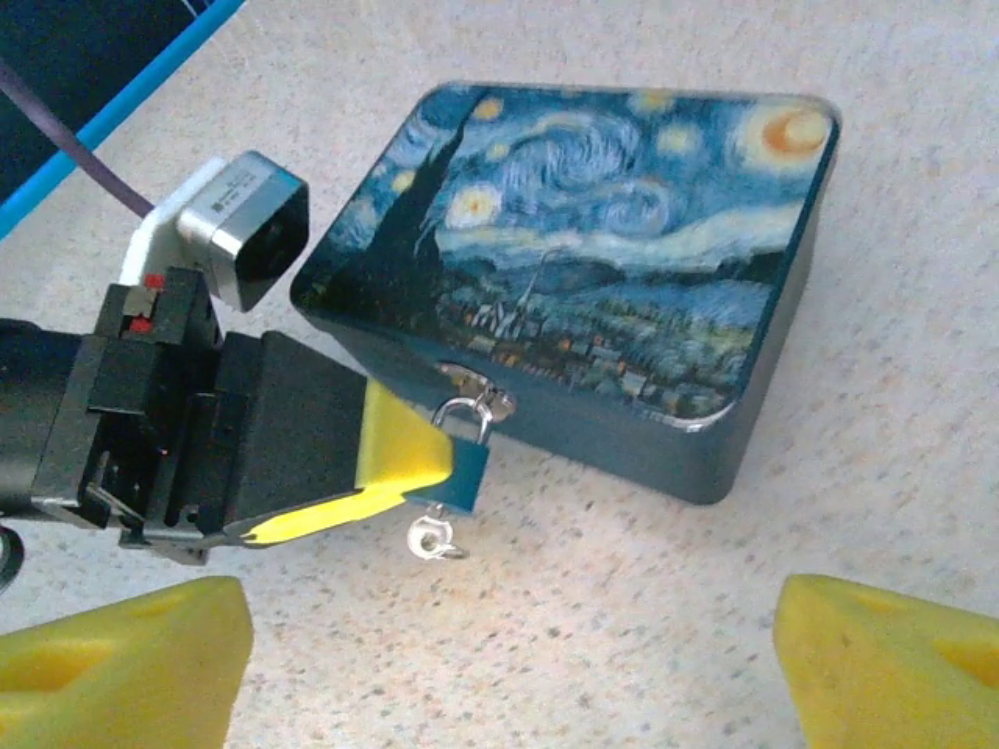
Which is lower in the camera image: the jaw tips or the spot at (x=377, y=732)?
In the camera image, the spot at (x=377, y=732) appears lower than the jaw tips.
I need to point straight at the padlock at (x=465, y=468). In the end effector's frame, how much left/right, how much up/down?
You'd move 14 millimeters left and 50 millimeters down.
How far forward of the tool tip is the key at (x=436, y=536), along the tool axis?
Looks like 110 millimeters.
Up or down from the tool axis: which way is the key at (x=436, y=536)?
Go down.
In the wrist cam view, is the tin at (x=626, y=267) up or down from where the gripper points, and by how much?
You need 19 millimeters up.
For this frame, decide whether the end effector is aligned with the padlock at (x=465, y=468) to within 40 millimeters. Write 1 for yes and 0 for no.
0
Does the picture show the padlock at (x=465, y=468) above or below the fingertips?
The padlock at (x=465, y=468) appears above the fingertips in the picture.
